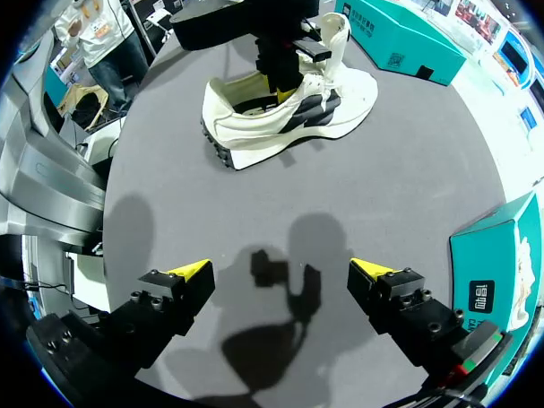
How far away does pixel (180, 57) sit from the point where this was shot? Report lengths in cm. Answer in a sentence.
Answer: Looking through the camera, pixel (180, 57) is about 36.7 cm away.
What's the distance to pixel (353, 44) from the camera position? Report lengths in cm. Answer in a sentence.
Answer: In this image, the depth of pixel (353, 44) is roughly 34.9 cm.
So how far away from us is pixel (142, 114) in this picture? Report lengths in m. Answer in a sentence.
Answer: The range from the camera to pixel (142, 114) is 0.316 m.
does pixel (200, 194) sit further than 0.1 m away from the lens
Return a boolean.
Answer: True
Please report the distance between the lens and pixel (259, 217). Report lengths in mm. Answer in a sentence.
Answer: Pixel (259, 217) appears at a camera distance of 246 mm.
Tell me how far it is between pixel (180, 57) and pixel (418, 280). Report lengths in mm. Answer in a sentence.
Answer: Going straight from pixel (180, 57) to pixel (418, 280) covers 625 mm.
